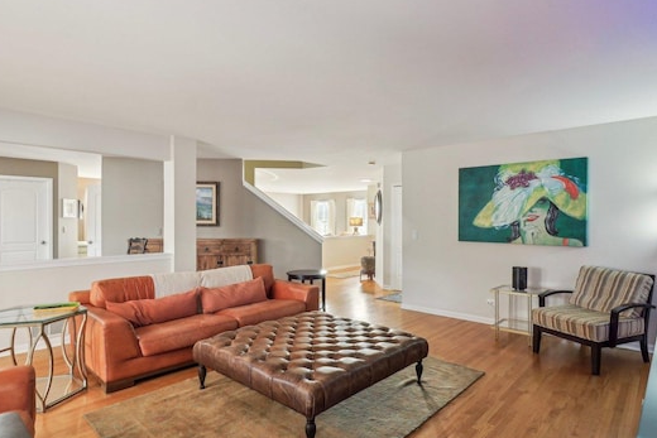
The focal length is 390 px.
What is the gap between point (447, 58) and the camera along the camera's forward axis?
2.48 metres

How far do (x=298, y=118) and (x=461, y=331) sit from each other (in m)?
3.07

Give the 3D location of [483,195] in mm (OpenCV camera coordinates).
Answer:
(1978, -303, 4883)

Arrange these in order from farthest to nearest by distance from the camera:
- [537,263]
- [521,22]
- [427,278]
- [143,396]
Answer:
[427,278]
[537,263]
[143,396]
[521,22]

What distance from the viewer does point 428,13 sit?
6.39ft

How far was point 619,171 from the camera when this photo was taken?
12.7 ft

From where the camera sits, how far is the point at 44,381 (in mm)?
3232

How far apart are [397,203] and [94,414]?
5737mm

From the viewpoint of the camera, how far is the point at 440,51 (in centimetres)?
237

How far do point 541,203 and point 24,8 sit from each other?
467 cm

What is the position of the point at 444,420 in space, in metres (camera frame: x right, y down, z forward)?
(0.77, 1.34, 2.50)

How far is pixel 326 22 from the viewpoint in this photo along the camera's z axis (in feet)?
6.79

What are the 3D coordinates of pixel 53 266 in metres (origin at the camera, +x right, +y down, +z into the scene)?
(-2.95, 0.52, 4.33)

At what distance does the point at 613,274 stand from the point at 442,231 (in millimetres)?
2072

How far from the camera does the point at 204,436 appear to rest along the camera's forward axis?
2.36 m

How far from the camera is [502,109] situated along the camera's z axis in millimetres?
3526

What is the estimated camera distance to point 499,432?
235 centimetres

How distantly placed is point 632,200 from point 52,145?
598 centimetres

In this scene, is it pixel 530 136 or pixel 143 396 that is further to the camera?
pixel 530 136

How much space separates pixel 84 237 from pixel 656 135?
11344 mm

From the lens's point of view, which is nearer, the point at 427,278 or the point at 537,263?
the point at 537,263

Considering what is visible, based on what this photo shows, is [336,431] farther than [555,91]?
No

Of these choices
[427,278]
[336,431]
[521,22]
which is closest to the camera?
[521,22]
